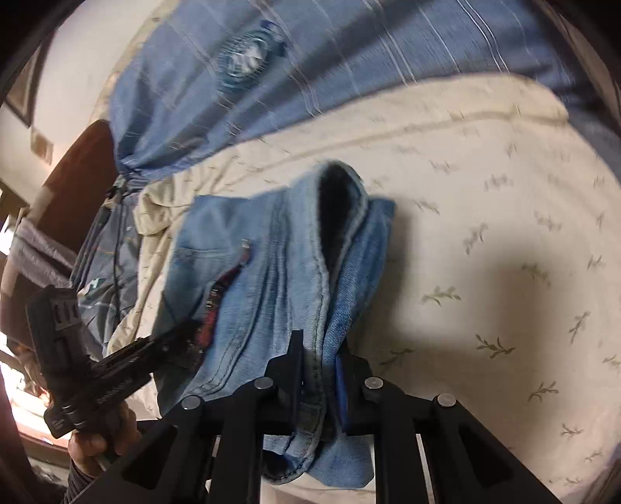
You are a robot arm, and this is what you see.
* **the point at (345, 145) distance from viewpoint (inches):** 10.3
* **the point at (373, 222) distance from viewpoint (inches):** 5.5
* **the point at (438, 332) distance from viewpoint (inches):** 5.4
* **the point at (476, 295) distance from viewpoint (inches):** 5.1
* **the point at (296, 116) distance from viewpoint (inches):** 13.2
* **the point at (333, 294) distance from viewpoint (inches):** 4.9
